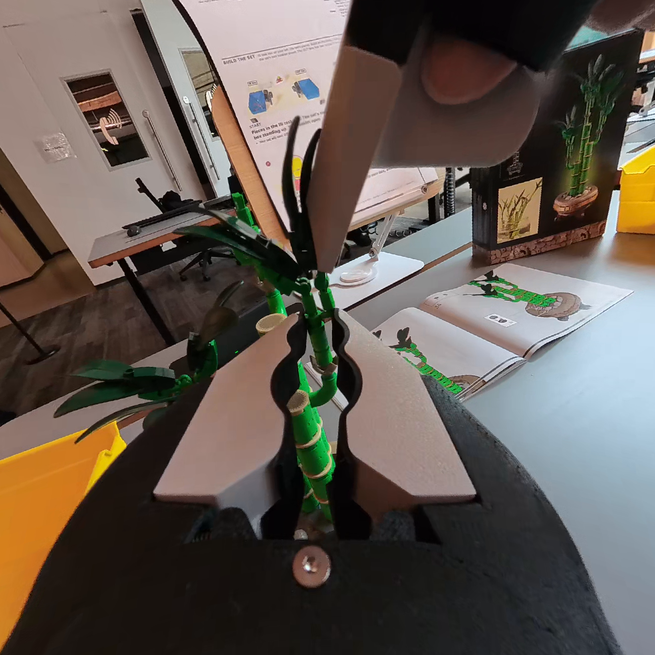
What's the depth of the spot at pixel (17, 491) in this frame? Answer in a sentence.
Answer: The spot at pixel (17, 491) lies at roughly 26 cm from the camera.
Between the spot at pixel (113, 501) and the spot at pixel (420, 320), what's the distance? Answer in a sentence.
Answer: A straight line from the spot at pixel (113, 501) to the spot at pixel (420, 320) would be 43 cm long.
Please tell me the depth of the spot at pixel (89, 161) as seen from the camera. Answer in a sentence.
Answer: From the lens, the spot at pixel (89, 161) is about 355 cm away.
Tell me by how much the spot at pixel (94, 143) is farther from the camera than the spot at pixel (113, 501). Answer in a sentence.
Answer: Measured from the camera, the spot at pixel (94, 143) sits behind the spot at pixel (113, 501) by 347 cm.
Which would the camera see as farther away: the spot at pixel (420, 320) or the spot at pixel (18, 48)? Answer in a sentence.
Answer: For the spot at pixel (420, 320) versus the spot at pixel (18, 48), the deeper object is the spot at pixel (18, 48).
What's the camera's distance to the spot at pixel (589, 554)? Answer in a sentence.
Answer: From the lens, the spot at pixel (589, 554) is about 20 cm away.
